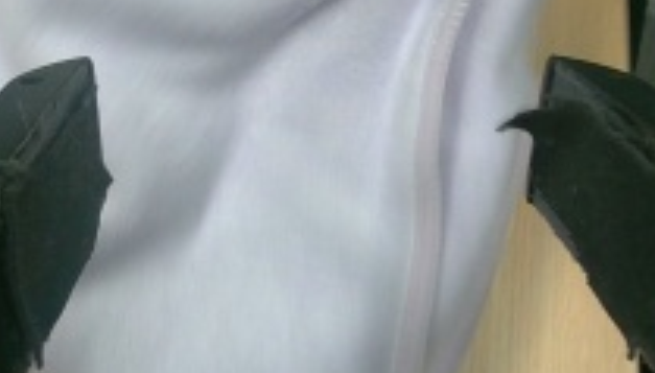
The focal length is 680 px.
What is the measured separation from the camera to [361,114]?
0.754 feet

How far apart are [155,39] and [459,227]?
0.396 ft

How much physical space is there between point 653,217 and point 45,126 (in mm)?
73

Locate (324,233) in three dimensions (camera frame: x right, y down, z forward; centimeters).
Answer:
(-0.1, 1.4, 21.3)

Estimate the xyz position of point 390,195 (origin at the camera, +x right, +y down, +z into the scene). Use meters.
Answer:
(0.019, 0.002, 0.214)

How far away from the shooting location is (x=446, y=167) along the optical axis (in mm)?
216

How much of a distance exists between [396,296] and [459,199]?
0.04m

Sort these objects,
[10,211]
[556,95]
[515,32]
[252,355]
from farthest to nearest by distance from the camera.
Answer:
1. [515,32]
2. [252,355]
3. [556,95]
4. [10,211]

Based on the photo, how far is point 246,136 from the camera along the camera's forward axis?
23.1 cm

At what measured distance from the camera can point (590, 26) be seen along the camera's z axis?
10.06 inches

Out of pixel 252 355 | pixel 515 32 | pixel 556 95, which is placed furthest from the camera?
pixel 515 32

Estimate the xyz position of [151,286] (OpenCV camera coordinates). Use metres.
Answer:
(-0.054, 0.030, 0.207)

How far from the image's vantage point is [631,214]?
0.09 m

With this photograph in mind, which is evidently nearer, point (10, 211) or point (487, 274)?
point (10, 211)

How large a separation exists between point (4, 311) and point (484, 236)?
15.9 centimetres

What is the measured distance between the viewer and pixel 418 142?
0.22 metres

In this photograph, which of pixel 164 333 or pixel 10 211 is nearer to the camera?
pixel 10 211

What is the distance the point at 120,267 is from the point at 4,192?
0.15 meters

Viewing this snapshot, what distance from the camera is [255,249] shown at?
213 millimetres

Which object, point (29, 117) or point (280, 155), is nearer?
point (29, 117)

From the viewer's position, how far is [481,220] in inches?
8.27

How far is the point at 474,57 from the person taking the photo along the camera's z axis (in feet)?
0.78
